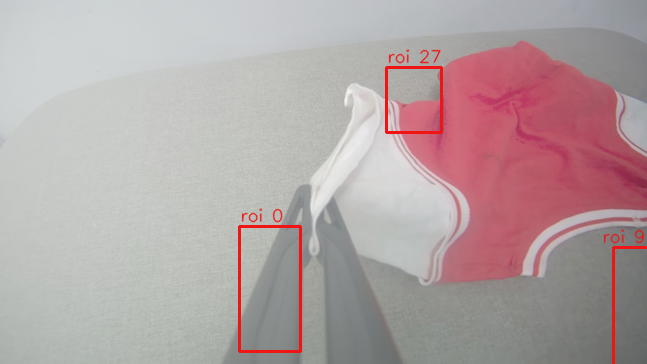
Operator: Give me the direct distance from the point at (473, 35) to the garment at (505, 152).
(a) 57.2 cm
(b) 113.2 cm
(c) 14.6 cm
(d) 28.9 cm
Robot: (d)
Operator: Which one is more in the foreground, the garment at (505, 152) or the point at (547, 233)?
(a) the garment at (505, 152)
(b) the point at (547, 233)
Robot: (b)
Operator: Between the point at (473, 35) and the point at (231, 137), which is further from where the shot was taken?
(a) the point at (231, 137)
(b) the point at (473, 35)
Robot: (b)
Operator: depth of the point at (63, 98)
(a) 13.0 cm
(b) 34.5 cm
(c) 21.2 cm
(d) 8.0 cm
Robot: (b)
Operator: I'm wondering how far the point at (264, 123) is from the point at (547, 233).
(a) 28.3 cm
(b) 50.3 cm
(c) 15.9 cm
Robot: (a)
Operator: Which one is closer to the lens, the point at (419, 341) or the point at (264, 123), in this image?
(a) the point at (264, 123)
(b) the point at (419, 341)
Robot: (b)
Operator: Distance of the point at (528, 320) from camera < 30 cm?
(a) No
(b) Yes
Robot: (b)
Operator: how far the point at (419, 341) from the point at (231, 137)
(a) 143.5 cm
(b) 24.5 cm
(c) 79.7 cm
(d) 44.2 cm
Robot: (b)
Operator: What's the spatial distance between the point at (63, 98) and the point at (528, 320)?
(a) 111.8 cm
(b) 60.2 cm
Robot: (b)
